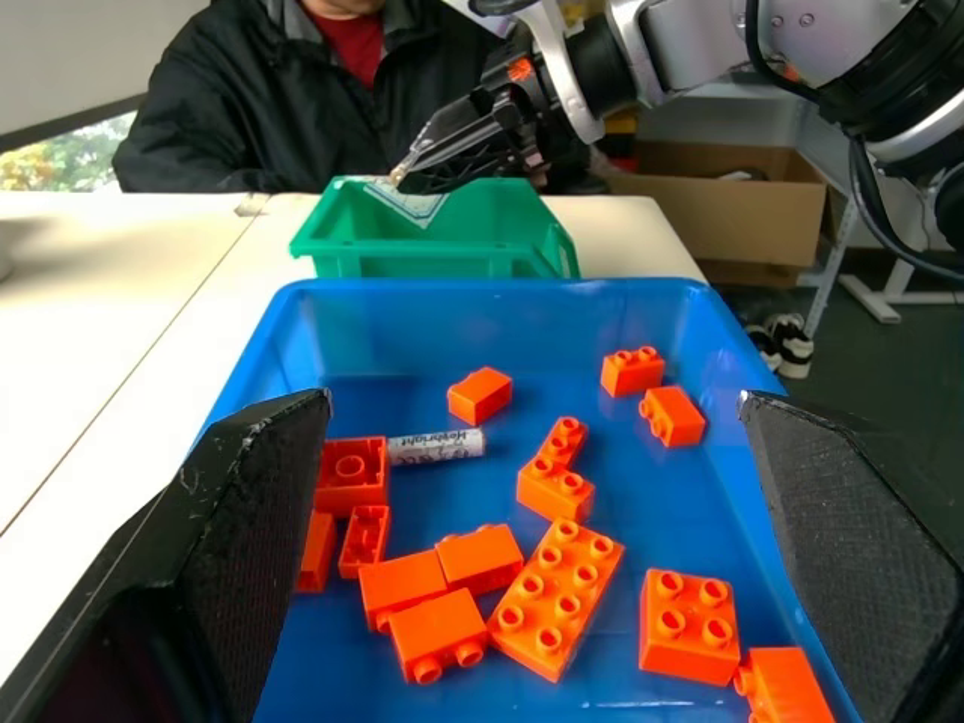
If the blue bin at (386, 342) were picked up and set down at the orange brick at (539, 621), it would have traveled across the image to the right.
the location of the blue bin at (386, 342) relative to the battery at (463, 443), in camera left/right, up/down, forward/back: 4.5 centimeters to the left, 4.9 centimeters up and 5.4 centimeters forward
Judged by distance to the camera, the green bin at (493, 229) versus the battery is farther.
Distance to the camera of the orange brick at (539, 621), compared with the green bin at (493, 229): closer.
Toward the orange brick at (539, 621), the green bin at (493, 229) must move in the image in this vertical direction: down.
